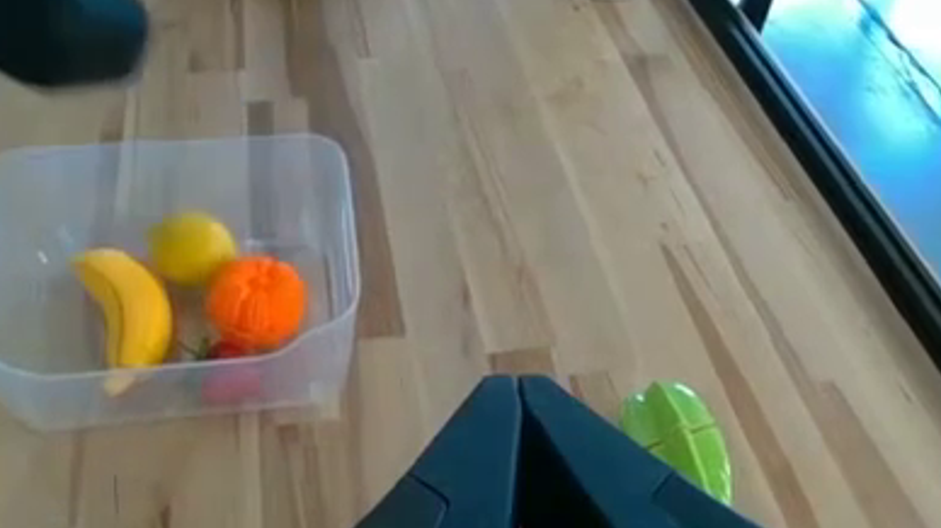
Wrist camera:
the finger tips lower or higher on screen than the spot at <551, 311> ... Lower.
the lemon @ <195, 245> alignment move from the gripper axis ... Left: 0.152m, then down: 0.086m.
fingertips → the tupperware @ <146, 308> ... 0.358m.
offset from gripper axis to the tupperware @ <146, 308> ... Left: 0.171m, then down: 0.110m.
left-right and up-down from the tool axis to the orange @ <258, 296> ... Left: 0.112m, then down: 0.106m.
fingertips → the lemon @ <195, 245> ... 0.373m.
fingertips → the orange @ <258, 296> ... 0.339m.
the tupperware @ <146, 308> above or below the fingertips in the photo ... Above.
